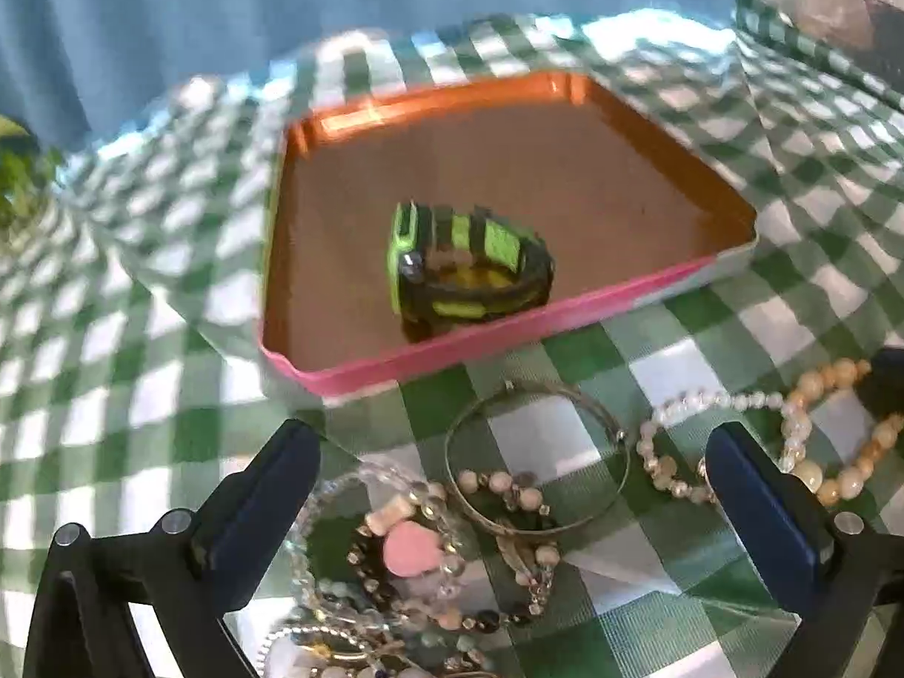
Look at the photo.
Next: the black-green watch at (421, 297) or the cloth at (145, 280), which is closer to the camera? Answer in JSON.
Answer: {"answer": "black-green watch"}
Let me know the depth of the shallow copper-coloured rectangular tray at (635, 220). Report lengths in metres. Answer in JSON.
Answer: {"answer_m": 0.244}
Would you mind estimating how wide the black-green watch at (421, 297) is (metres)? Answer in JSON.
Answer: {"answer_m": 0.067}
